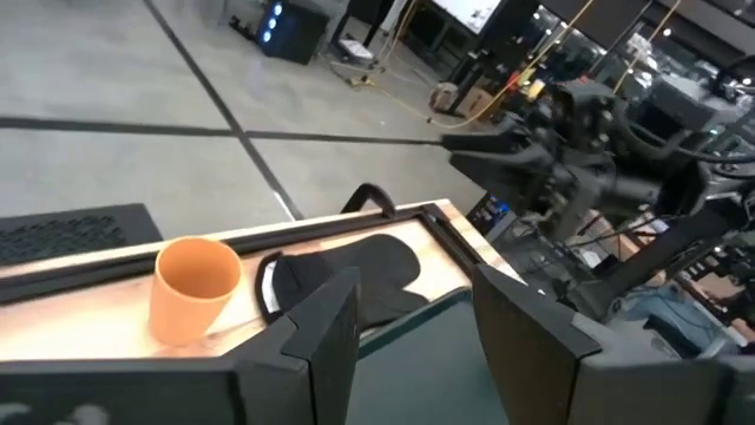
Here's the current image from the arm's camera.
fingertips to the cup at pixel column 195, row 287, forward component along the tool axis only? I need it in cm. 26.4 centimeters forward.
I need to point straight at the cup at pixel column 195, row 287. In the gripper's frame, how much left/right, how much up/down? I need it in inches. Shift 8.4 inches left and 6.2 inches down.
